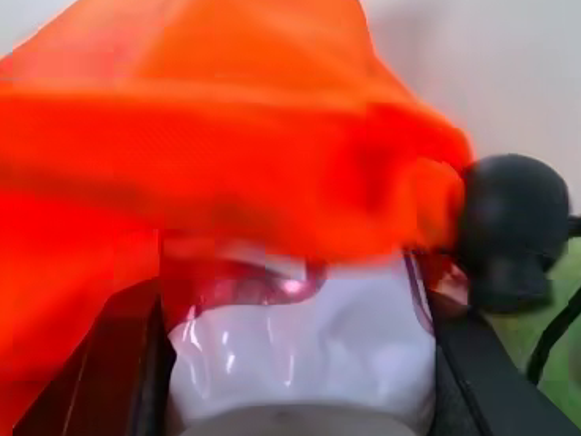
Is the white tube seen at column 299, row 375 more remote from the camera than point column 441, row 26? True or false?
False.
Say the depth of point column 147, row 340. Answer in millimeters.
Around 69 mm.
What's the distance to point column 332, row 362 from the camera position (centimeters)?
Point column 332, row 362 sits about 6.5 cm away.
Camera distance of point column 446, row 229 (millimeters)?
Roughly 79 mm from the viewpoint.
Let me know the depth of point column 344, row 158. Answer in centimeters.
The depth is 7.4 cm.
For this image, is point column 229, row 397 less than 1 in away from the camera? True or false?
False.
